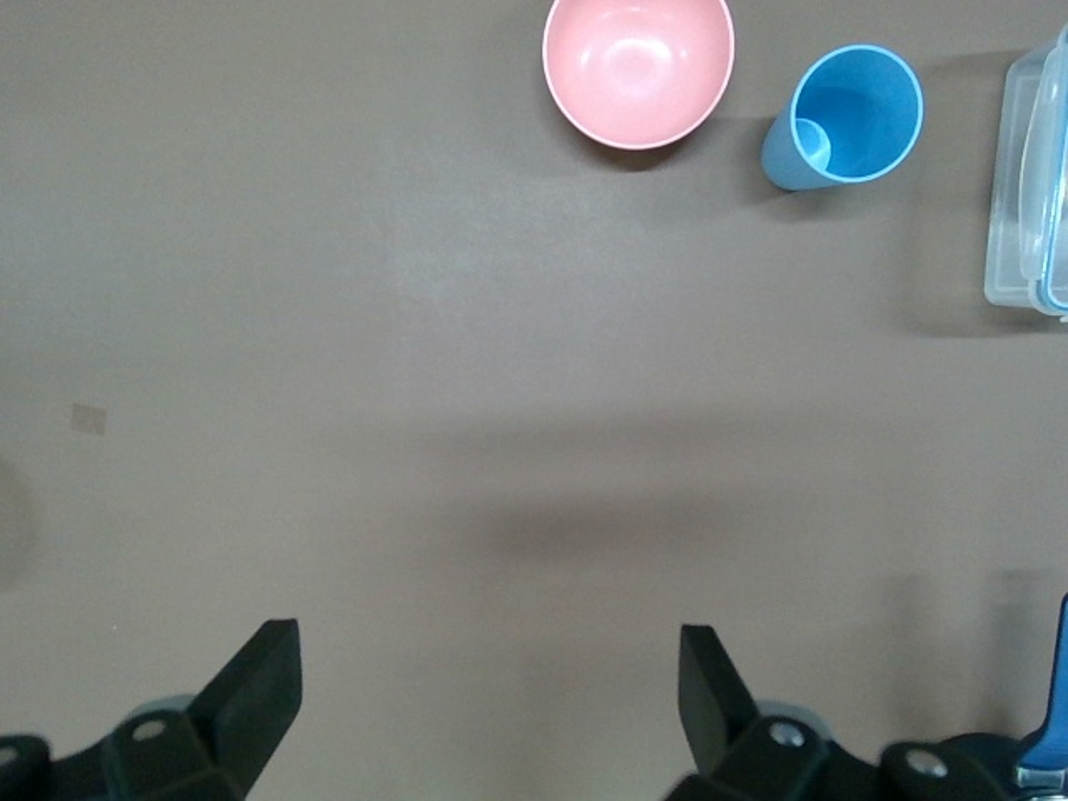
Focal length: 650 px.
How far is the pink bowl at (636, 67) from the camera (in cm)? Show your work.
Actual size ≈ 13.1 cm
Opposite edges: (546, 75), (730, 75)
Apparent size = 730 - 546 = 184 px
Distance = focal length × actual size / apparent size = 650 × 13.1 / 184 = 46.3 cm
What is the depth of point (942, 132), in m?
0.50
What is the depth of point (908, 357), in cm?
53.0
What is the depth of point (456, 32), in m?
0.51
